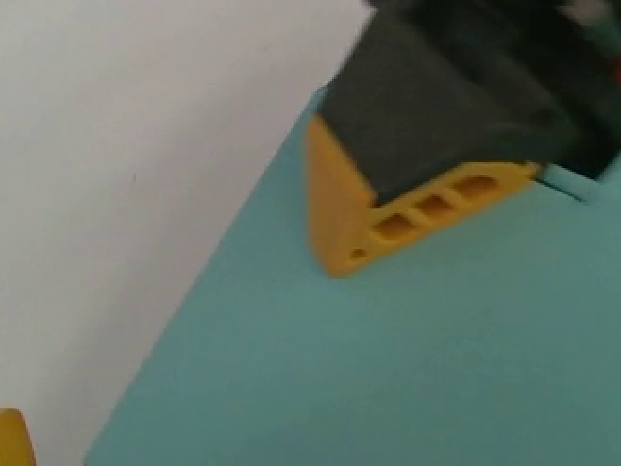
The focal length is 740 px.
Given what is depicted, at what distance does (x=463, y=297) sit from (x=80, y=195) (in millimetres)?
293

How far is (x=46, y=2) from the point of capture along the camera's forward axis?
1.719ft

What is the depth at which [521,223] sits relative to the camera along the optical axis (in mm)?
167

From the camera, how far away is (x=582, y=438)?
0.488ft

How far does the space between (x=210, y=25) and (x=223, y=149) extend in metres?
0.119

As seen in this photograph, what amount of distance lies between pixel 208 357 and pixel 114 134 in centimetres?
25.4

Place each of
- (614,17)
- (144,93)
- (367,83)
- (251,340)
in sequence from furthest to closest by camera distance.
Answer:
1. (144,93)
2. (251,340)
3. (367,83)
4. (614,17)

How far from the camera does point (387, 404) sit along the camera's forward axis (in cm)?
18.1

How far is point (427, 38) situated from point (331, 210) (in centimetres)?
4.9

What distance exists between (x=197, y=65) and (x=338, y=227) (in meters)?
0.326

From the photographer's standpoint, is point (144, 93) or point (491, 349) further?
point (144, 93)

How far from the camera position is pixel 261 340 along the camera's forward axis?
0.214 metres

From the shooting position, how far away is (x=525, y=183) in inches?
6.49

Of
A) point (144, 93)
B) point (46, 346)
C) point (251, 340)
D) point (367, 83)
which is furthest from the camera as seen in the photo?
point (144, 93)

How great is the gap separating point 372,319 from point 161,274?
0.214 meters

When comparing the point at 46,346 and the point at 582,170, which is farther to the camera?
the point at 46,346

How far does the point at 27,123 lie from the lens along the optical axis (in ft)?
1.483

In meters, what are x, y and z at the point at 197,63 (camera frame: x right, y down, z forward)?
(-0.073, -0.110, 0.483)

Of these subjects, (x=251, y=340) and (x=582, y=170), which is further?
(x=251, y=340)

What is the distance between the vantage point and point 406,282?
7.31 inches

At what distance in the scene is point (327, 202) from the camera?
0.618 ft

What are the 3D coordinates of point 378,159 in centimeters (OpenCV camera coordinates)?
(1.6, -1.7, 17.0)

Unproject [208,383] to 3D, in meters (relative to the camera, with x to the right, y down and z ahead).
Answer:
(-0.029, 0.043, 0.221)
